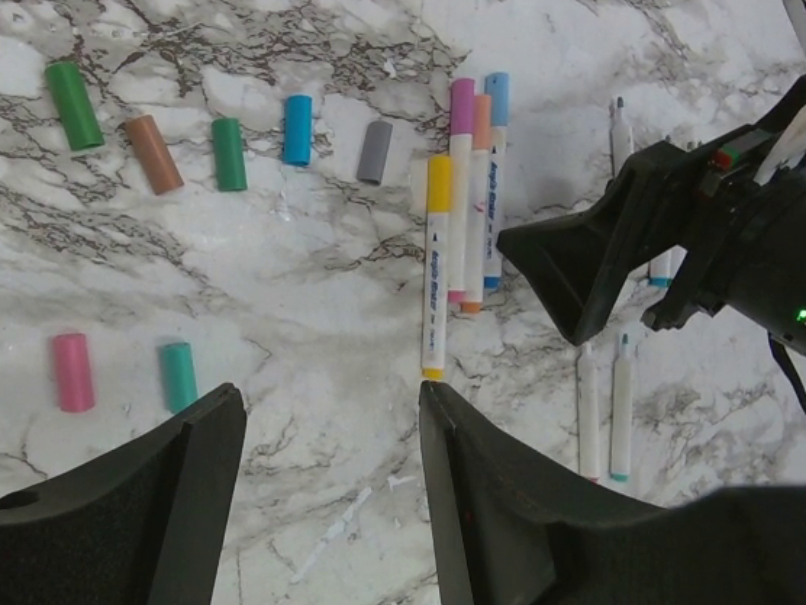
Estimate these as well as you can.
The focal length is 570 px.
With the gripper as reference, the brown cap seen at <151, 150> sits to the left.
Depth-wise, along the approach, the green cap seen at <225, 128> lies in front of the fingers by 14 centimeters.
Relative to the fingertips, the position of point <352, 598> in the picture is lower.
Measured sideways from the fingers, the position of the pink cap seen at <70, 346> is 11 centimeters left.
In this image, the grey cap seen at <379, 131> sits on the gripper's right.
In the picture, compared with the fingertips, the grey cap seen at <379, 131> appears higher.
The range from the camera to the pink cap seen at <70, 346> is 22 centimeters.
